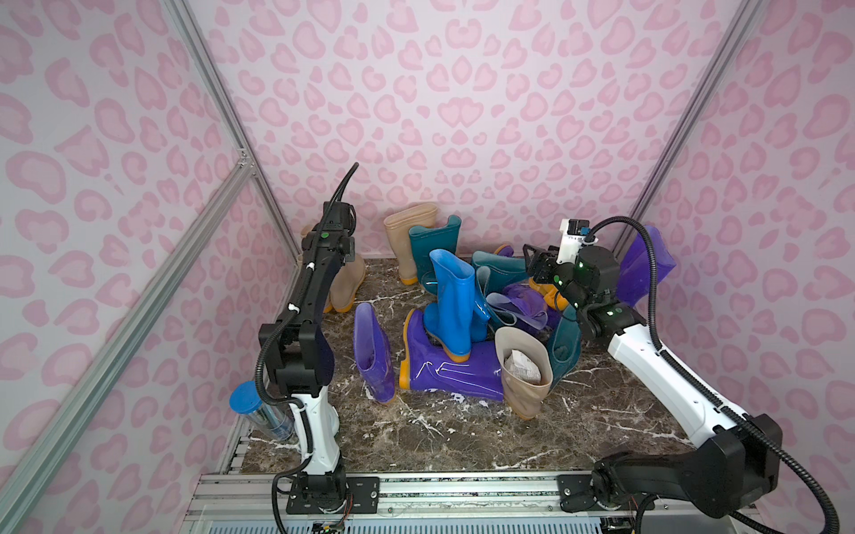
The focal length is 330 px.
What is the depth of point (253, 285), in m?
1.010
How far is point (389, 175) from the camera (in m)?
1.027
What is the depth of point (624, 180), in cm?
103.9
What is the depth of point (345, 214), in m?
0.751
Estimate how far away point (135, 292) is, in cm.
63.0
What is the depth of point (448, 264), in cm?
84.0
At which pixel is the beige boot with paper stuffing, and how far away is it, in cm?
(525, 356), 74.8 cm
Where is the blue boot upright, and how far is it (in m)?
(457, 319), 0.810 m
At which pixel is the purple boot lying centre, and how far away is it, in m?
(425, 366), 0.877 m
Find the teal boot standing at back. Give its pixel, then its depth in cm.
(424, 240), 94.2 cm
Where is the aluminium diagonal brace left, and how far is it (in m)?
(114, 352), 0.548 m
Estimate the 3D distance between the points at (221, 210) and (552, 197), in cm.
94.8
